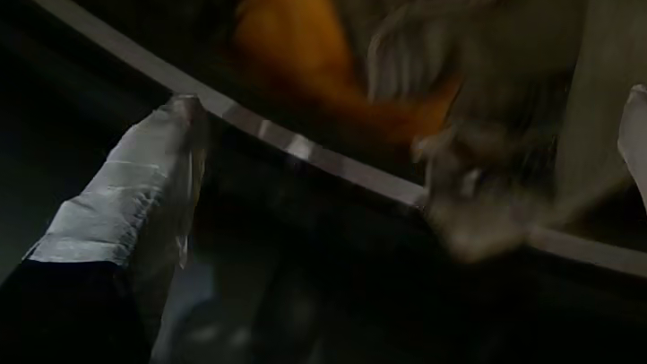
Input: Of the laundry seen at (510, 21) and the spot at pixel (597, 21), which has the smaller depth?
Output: the spot at pixel (597, 21)
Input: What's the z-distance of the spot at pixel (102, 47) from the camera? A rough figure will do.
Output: 19 centimeters
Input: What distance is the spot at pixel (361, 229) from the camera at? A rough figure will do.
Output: 22 centimeters
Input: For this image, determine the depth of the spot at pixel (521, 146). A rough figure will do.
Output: 20 centimeters
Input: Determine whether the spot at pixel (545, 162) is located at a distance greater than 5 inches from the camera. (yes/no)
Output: yes
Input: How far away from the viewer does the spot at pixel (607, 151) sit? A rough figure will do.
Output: 17 centimeters
